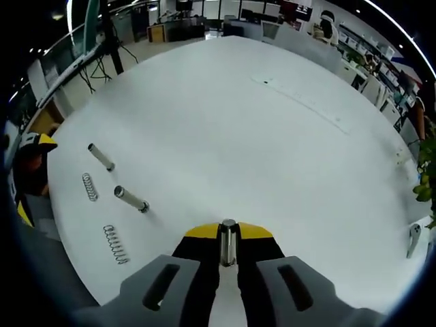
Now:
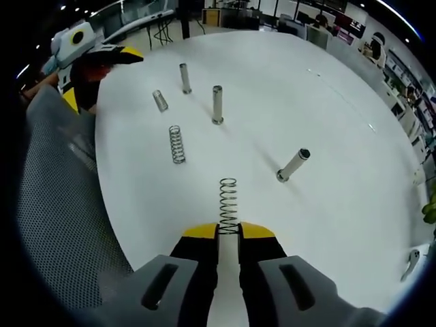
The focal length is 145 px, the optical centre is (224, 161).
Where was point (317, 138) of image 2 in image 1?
[266, 190]
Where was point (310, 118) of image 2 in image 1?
[255, 160]
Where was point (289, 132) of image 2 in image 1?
[226, 198]
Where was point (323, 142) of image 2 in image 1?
[276, 191]
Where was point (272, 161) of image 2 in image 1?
hidden
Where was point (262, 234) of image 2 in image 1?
on the gripper
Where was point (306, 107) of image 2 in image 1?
[248, 143]
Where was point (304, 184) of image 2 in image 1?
hidden
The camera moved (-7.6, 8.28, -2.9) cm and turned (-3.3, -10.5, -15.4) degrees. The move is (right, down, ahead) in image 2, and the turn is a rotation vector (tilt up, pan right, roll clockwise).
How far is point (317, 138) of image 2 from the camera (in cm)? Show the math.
In image 1: (266, 190)
Lens distortion: too large to triangulate
Depth by eye ≈ 20.0 cm
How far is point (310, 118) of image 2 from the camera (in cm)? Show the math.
In image 1: (255, 160)
Lens distortion: too large to triangulate
Depth by eye ≈ 22.1 cm
